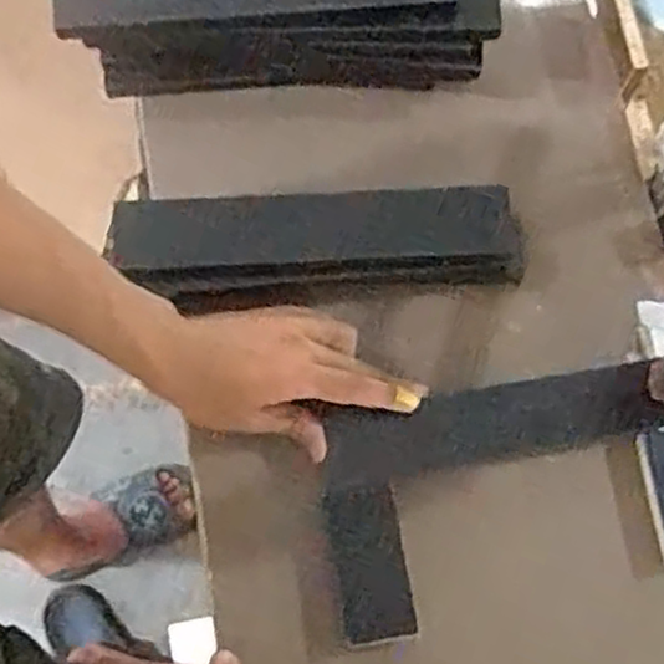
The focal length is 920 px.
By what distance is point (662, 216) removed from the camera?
715 mm

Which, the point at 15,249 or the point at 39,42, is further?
the point at 39,42

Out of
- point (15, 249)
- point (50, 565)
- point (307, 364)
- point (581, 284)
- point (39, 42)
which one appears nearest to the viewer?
point (15, 249)

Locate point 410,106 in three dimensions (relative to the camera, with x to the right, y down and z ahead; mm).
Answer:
(64, -181, 749)

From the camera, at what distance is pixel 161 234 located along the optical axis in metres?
0.67

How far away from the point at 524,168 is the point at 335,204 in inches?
6.91

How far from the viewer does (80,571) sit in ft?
4.92

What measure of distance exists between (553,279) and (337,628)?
31.4 centimetres

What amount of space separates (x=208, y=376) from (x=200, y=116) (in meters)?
0.25

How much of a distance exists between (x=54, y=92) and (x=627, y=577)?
4.437 feet

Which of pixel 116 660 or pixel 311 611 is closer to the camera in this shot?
pixel 311 611

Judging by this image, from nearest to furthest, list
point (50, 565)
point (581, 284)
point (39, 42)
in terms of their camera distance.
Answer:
1. point (581, 284)
2. point (50, 565)
3. point (39, 42)

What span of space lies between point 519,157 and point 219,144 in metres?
0.25

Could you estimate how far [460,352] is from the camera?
69.4cm

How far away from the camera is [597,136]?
75.0 centimetres

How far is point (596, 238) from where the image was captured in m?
0.74

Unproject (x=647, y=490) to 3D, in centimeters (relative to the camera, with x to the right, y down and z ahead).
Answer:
(22.9, 11.5, 66.1)

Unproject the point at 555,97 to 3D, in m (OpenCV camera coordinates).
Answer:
(0.185, -0.194, 0.767)

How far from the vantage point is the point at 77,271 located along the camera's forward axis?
0.59m

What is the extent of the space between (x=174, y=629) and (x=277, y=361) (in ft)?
3.40

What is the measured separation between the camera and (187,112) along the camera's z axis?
766 millimetres

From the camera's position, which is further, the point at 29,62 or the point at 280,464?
the point at 29,62

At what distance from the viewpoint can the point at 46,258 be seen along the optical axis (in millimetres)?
582
